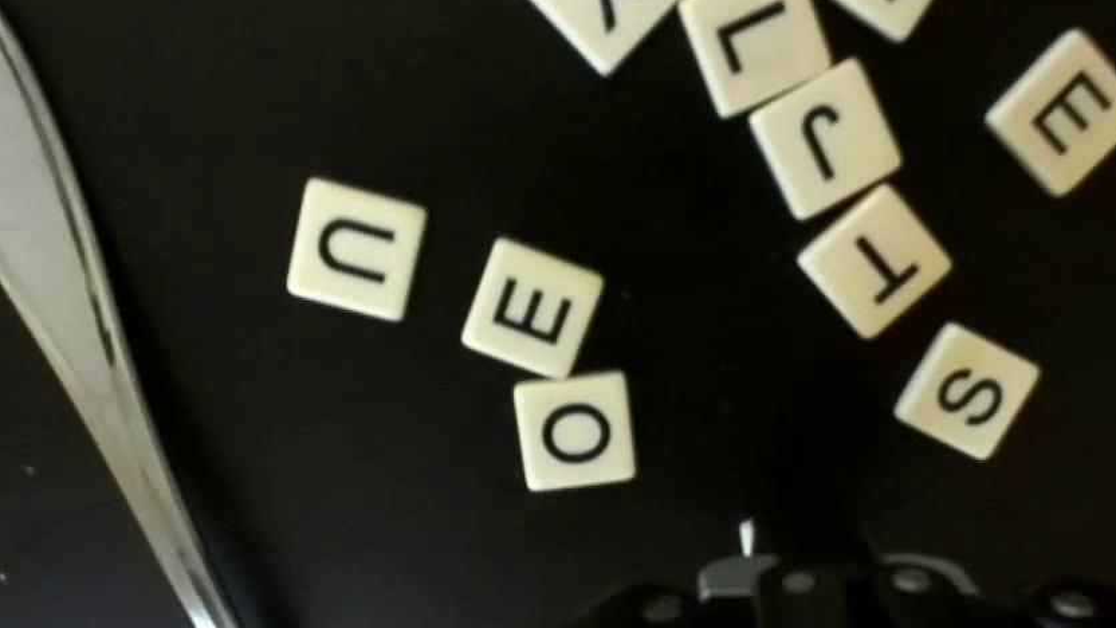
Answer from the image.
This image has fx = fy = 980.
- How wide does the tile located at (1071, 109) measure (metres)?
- Around 0.020 metres
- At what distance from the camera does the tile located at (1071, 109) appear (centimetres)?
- Around 15.7 centimetres
